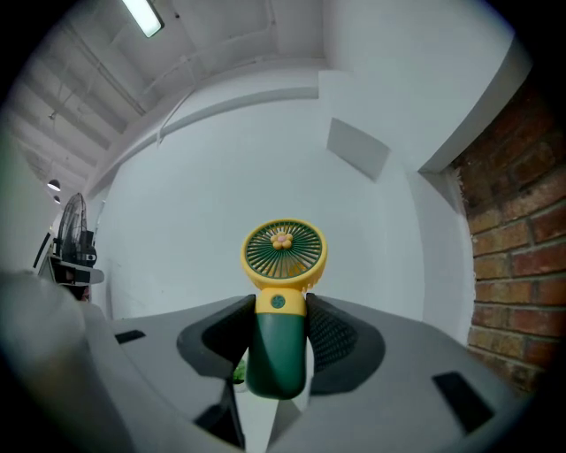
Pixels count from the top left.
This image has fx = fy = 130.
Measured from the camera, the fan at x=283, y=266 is one hundred seven millimetres away.
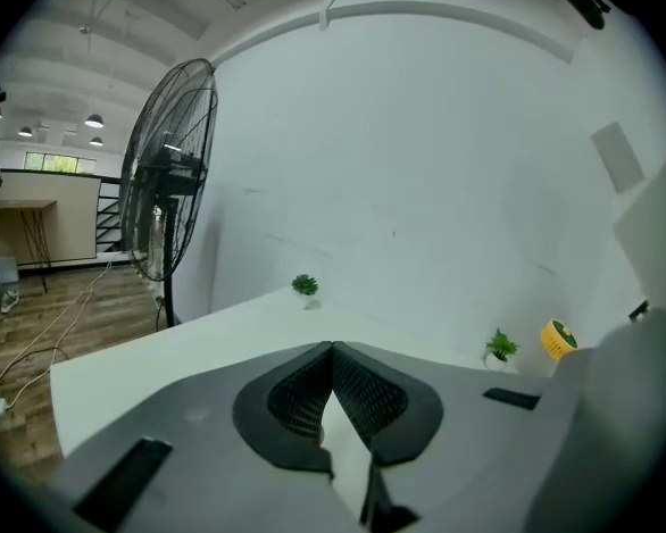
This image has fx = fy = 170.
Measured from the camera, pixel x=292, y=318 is three hundred seventy-two millimetres away.
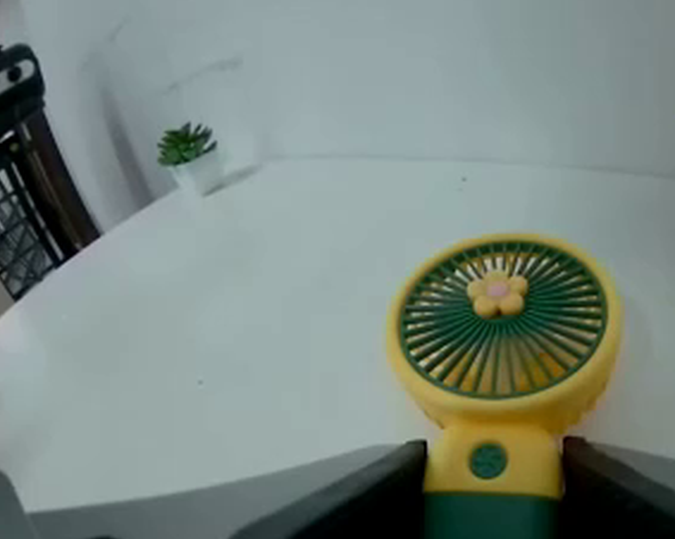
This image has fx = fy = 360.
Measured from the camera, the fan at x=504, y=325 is ninety-seven millimetres away.
